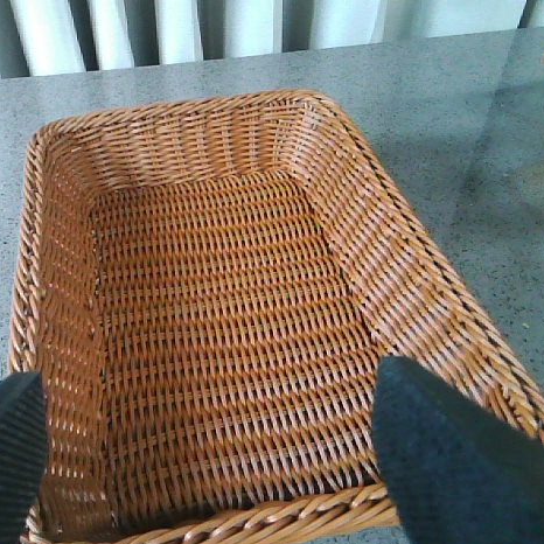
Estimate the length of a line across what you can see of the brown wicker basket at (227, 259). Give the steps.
True size ≈ 23.8 cm
Edges: (10, 350), (472, 299)
Apparent size = √((472 − 10)² + (350 − 299)²) = 465 px
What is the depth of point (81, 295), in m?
0.364
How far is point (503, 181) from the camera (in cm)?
48.9
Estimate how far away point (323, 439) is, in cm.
30.3
